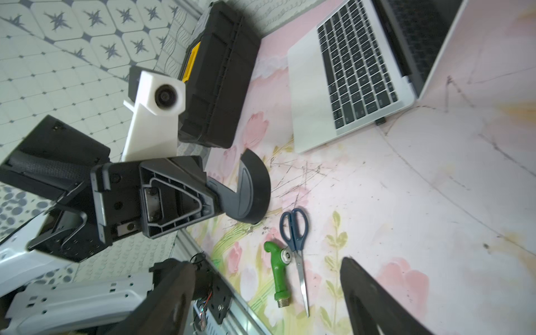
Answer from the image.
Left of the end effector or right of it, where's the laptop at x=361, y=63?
right
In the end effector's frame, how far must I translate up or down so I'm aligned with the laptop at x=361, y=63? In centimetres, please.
up by 8.8
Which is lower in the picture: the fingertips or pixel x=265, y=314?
pixel x=265, y=314
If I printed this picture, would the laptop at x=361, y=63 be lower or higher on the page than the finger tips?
higher
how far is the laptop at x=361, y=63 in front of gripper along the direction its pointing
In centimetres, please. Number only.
32.7
